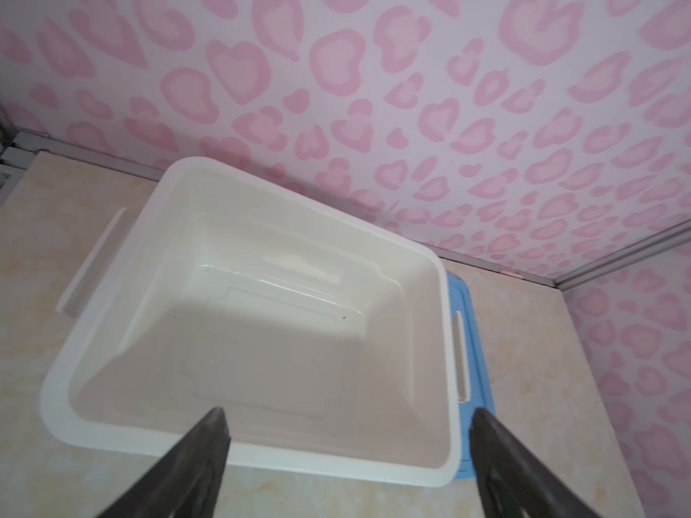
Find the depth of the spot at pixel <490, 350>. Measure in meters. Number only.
0.58

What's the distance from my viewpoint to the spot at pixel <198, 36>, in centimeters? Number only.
32

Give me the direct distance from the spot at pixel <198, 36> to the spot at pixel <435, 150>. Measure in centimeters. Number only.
34

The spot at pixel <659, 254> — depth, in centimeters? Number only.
66

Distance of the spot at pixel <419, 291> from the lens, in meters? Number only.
0.37

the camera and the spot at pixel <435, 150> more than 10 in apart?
yep

